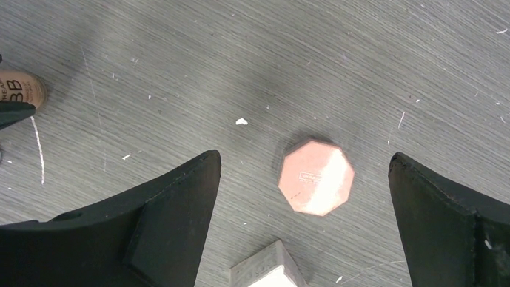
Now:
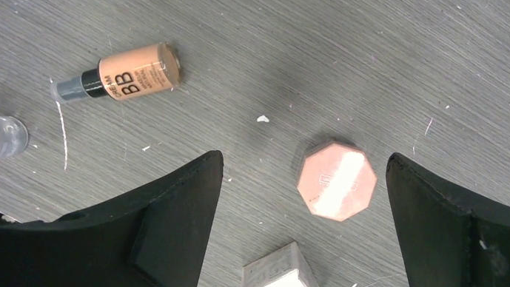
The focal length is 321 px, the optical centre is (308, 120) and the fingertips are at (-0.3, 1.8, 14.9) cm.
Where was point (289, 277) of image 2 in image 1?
[274, 273]
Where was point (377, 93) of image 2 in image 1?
[351, 91]
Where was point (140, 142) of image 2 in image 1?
[120, 151]
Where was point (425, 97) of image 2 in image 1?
[396, 92]
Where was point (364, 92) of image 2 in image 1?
[338, 91]
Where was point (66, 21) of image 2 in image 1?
[36, 34]
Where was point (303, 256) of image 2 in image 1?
[289, 253]
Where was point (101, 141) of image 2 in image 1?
[79, 153]
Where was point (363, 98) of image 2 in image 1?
[338, 96]
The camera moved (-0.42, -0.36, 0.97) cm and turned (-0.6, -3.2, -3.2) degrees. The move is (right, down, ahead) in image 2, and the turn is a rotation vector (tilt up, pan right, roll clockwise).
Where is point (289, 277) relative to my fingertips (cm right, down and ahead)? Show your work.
In image 1: (274, 273)
Lens distortion: small
With the camera's turn undone = (274, 273) rotated by (0.6, 3.2, 3.2) degrees = (284, 267)
Parallax in y = 267 - 277 = -10 px
Pixels from centre = 267 - 120 = 147 px
Depth = (focal length · move down - pixels from centre · move ahead) / parallax = (321 · (-0.36) - 147 · 0.97) / (-10) = (-115.56 - 142.59) / (-10) = -258.15 / (-10) = 25.8 cm
Right of the camera = (x - centre x) · depth / focal length = (289 - 308) · 25.8 / 321 = -1.5 cm
Down from the camera = (y - centre y) · depth / focal length = (277 - 120) · 25.8 / 321 = 12.6 cm
From the fingertips = (right, down, depth) - fingertips = (-1.5, 12.6, 25.8) - (-0.3, 1.8, 14.9) = (-1.2, 10.8, 10.9) cm
Is that point where the fingertips would close? no
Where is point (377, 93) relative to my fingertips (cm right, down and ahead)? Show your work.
In image 1: (351, 91)
Lens distortion: small
With the camera's turn undone = (351, 91) rotated by (0.6, 3.2, 3.2) degrees = (371, 90)
Parallax in x = 371 - 377 = -6 px, too small to triangulate
Estimated depth ≈ 29.2 cm
Right of the camera = (x - centre x) · depth / focal length = (377 - 308) · 29.2 / 321 = 6.3 cm
Down from the camera = (y - centre y) · depth / focal length = (93 - 120) · 29.2 / 321 = -2.5 cm
From the fingertips = (right, down, depth) - fingertips = (6.3, -2.5, 29.2) - (-0.3, 1.8, 14.9) = (6.6, -4.3, 14.3) cm
Is that point where the fingertips would close? no
